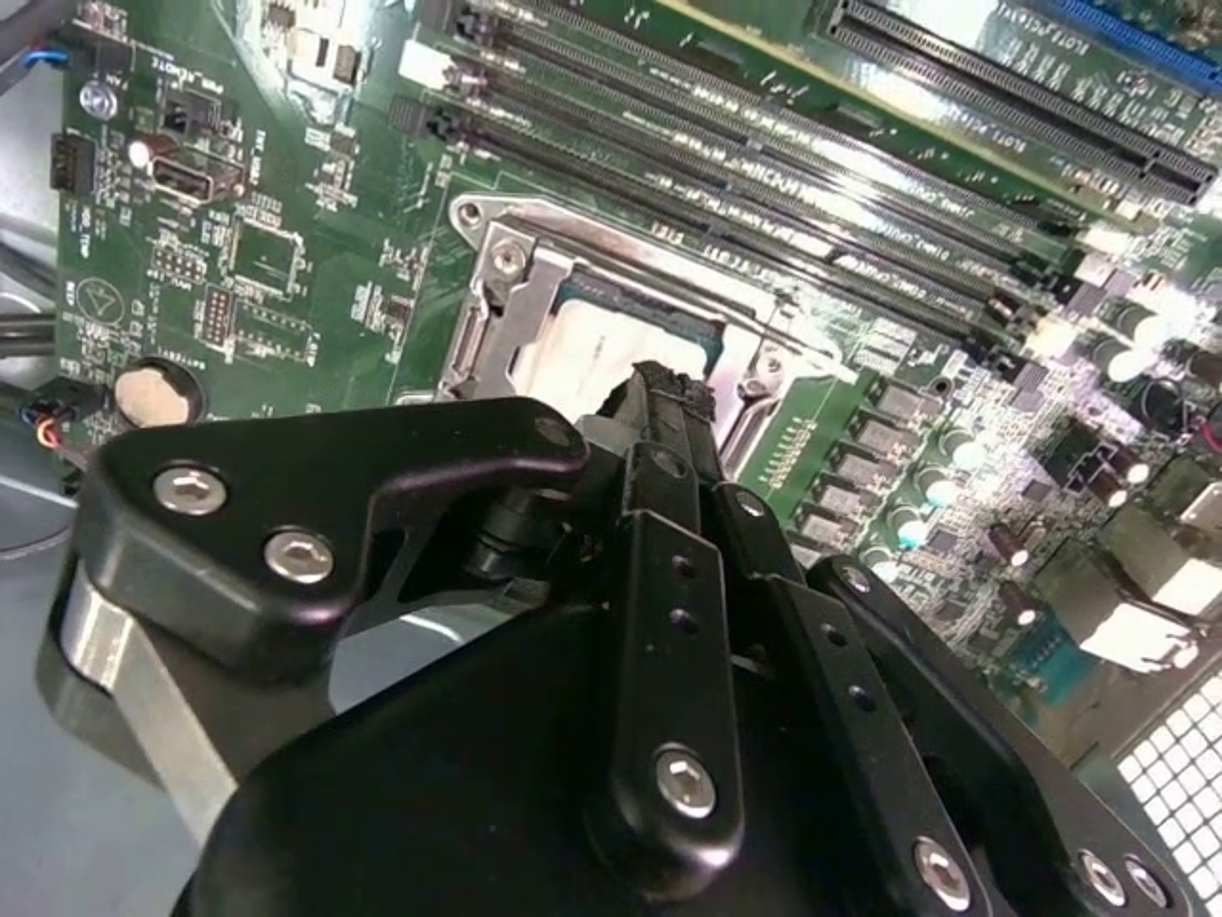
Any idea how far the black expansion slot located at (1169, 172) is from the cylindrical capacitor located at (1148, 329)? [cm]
3.6
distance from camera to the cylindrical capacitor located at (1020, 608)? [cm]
21.3
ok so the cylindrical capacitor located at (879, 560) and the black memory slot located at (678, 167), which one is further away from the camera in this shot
cylindrical capacitor
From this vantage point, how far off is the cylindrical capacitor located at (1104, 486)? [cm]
19.5
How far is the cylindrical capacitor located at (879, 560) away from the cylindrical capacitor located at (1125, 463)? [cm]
6.6
